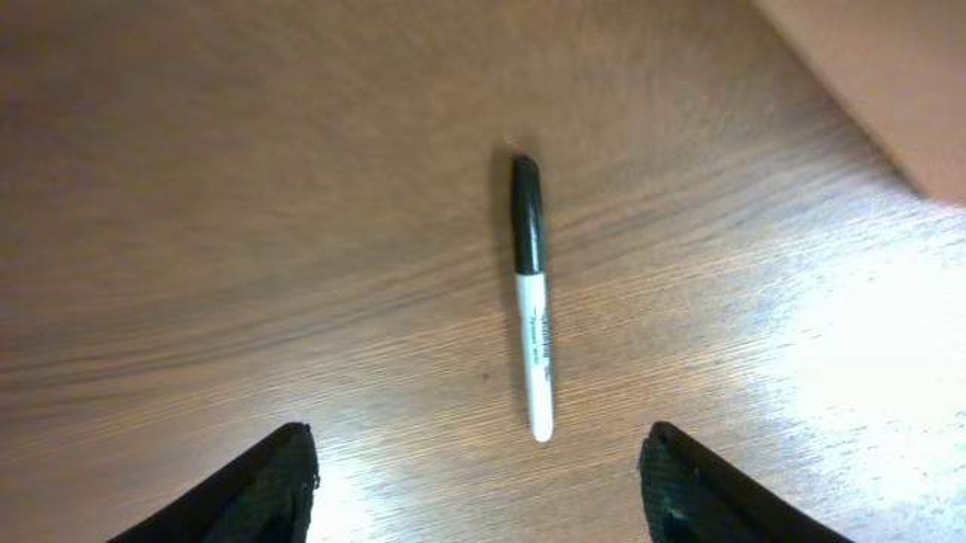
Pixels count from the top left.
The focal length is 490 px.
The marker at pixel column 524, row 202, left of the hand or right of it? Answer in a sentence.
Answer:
Relative to the end effector, the marker at pixel column 524, row 202 falls on the right.
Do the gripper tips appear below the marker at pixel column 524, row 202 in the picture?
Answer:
Yes.
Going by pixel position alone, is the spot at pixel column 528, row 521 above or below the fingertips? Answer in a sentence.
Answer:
The spot at pixel column 528, row 521 appears below the fingertips in the image.
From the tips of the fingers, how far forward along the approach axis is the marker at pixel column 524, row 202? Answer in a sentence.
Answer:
Depth-wise, along the approach, the marker at pixel column 524, row 202 lies in front of the fingers by 12.7 cm.
